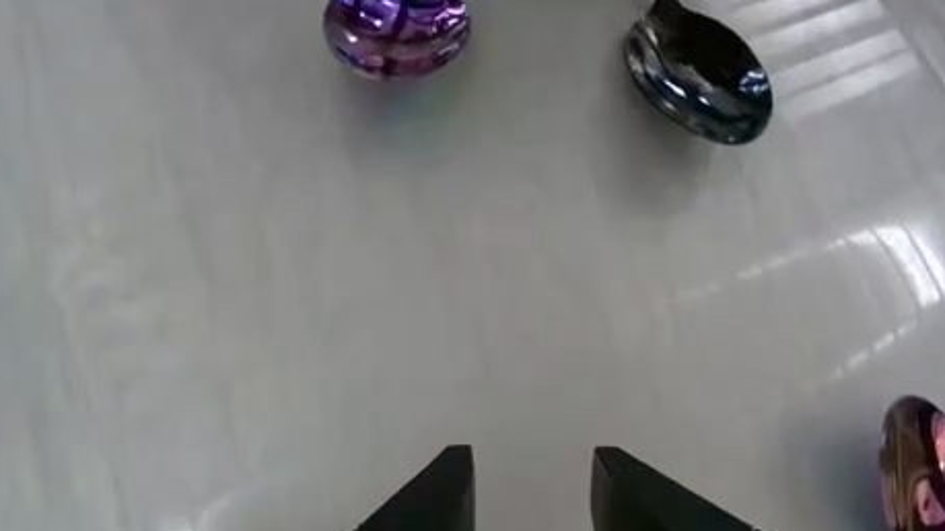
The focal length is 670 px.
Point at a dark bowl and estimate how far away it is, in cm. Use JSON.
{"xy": [694, 77], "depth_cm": 20.4}
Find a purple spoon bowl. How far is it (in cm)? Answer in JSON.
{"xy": [398, 25], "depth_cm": 18.2}
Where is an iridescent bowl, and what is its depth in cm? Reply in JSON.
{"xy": [939, 497], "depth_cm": 18.3}
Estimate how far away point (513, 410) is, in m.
0.194
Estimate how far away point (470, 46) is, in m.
0.225
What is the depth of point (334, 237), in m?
0.199
